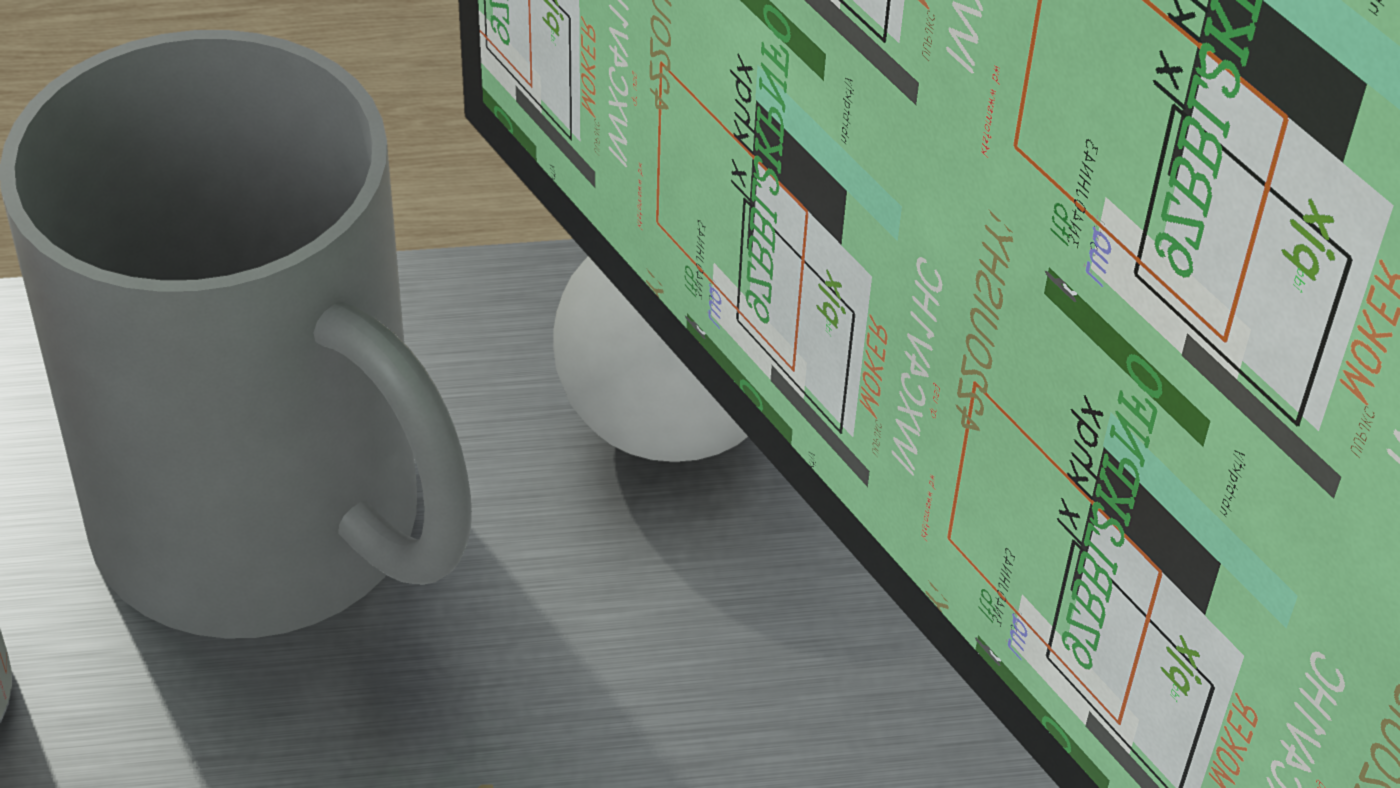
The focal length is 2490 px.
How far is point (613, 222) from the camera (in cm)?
45.6
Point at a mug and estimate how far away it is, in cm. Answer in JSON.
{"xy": [242, 372], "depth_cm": 50.6}
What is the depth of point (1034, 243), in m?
0.337
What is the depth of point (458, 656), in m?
0.570
